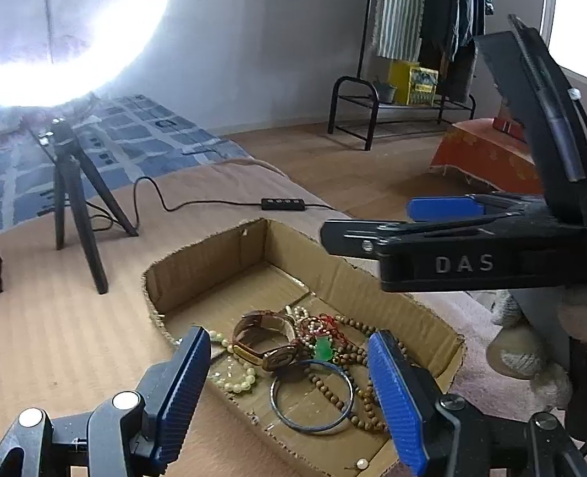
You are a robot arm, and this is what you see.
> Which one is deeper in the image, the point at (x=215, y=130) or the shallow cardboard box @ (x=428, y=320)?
point at (x=215, y=130)
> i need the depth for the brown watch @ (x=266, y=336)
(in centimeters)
31.7
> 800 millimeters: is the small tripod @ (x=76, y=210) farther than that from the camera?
no
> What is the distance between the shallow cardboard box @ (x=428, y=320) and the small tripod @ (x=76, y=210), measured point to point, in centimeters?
38.4
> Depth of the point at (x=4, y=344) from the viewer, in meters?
0.255
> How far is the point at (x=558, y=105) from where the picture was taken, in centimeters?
9.1
